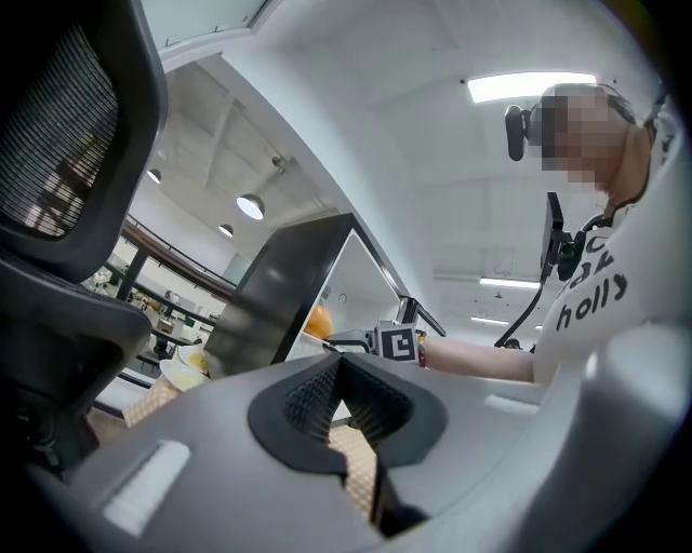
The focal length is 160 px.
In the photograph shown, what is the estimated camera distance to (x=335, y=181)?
136.5cm

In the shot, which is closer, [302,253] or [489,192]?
[302,253]

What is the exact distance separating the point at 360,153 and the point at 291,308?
2060mm

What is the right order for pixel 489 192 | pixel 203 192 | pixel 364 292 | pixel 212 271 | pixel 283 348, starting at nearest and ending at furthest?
pixel 283 348 < pixel 364 292 < pixel 489 192 < pixel 203 192 < pixel 212 271

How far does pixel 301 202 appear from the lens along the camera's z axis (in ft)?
10.71

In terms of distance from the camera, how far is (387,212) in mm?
2138

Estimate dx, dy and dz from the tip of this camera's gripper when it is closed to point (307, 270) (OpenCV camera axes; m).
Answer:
(-0.077, -0.062, 0.179)

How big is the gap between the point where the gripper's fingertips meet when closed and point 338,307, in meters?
0.53

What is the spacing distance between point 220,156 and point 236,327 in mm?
4178

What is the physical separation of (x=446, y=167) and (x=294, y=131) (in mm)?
2363

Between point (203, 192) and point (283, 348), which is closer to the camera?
point (283, 348)

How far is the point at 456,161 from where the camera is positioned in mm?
1930

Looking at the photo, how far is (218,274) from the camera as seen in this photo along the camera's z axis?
426.3 centimetres

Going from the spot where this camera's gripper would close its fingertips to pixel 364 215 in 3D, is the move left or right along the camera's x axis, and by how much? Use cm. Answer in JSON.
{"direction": "right", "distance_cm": 20.2}

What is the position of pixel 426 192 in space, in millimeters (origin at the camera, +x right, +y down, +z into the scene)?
(1481, -1520, 2627)

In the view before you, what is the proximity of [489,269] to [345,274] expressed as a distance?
14.954 ft

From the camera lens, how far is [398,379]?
6.9cm

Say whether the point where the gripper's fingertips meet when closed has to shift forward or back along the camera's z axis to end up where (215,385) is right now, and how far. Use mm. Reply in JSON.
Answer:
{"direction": "back", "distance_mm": 57}

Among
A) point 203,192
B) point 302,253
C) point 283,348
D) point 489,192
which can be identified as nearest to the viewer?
point 283,348

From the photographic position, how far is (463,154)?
1.80 m

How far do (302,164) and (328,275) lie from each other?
4.767ft

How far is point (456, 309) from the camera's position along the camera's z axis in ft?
17.56

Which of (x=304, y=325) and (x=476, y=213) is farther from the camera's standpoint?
(x=476, y=213)

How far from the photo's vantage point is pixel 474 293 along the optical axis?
4214 millimetres

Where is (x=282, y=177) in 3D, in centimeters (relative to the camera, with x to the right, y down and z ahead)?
(-122.0, -189.8, 276.7)

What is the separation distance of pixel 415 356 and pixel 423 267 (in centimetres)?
372.7

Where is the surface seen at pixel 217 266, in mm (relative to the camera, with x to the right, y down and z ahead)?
(-3889, -277, 4216)
